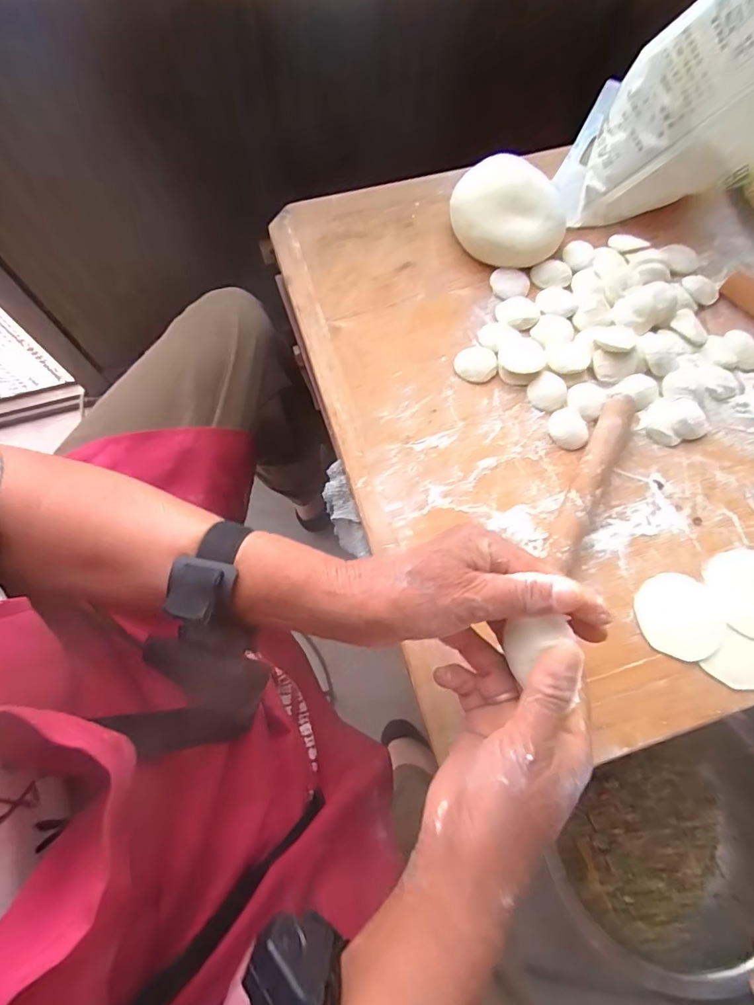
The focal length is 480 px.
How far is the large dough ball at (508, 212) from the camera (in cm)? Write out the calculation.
Edge pixels: (449, 213), (565, 213)
Physical size ≈ 12.2 cm
Apparent size = 565 - 449 = 116 px
Depth = focal length * physical size / apparent size = 480 * 12.2 / 116 = 50.5 cm
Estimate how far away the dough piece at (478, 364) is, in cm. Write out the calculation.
Edge pixels: (453, 365), (498, 365)
Physical size ≈ 4.3 cm
Apparent size = 498 - 453 = 45 px
Depth = focal length * physical size / apparent size = 480 * 4.3 / 45 = 45.9 cm
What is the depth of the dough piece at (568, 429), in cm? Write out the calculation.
Edge pixels: (567, 407), (567, 451)
Physical size ≈ 4.1 cm
Apparent size = 451 - 407 = 44 px
Depth = focal length * physical size / apparent size = 480 * 4.1 / 44 = 44.7 cm
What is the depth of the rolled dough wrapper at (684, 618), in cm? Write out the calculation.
Edge pixels: (636, 620), (723, 620)
Physical size ≈ 7.1 cm
Apparent size = 723 - 636 = 87 px
Depth = focal length * physical size / apparent size = 480 * 7.1 / 87 = 39.2 cm
